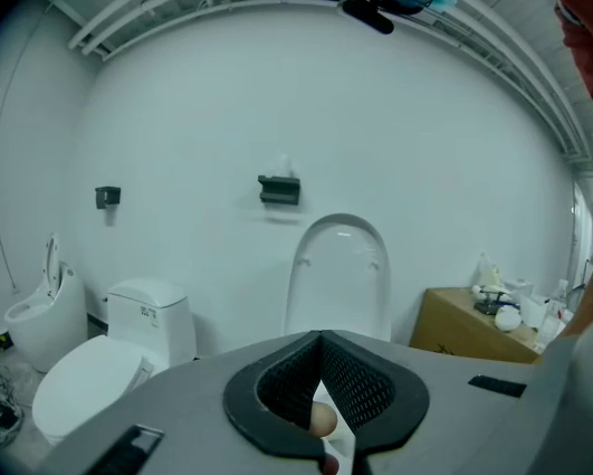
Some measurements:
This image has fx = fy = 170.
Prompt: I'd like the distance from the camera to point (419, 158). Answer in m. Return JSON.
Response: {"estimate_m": 0.686}

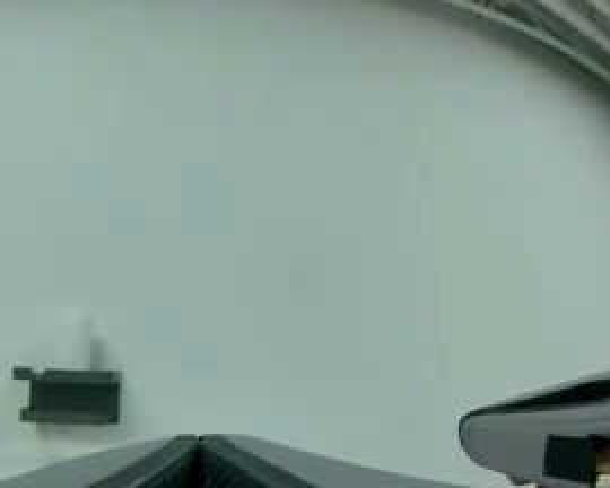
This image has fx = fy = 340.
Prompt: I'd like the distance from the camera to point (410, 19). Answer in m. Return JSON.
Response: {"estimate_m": 1.339}

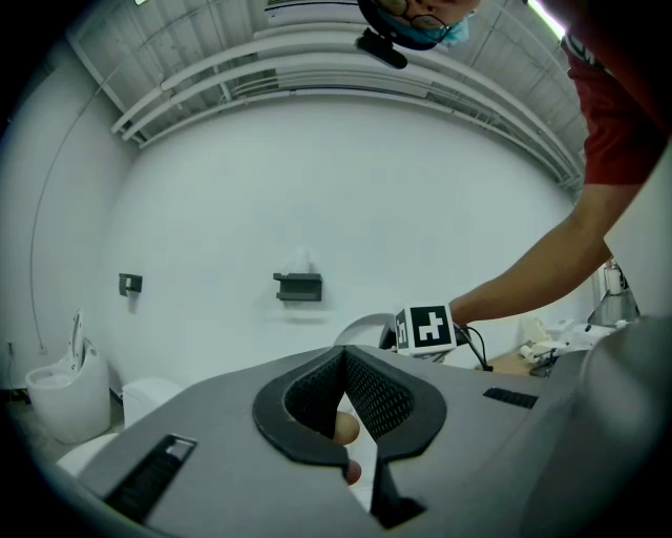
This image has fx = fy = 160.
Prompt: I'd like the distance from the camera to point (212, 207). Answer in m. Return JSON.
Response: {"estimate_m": 0.669}

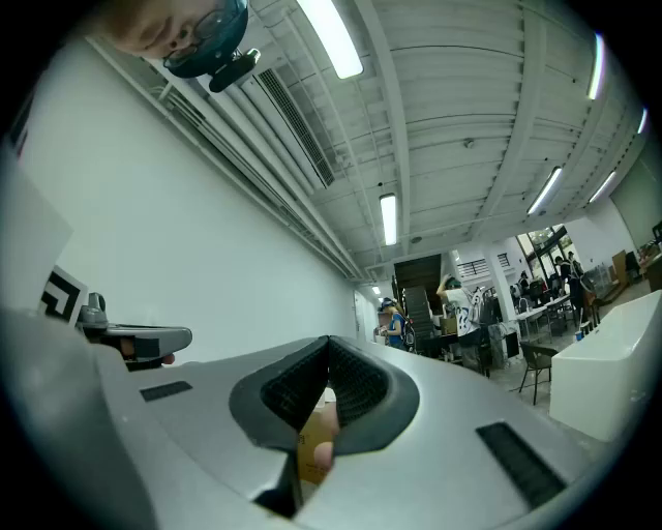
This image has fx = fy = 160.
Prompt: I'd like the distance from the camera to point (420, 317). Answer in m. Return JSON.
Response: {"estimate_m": 2.893}

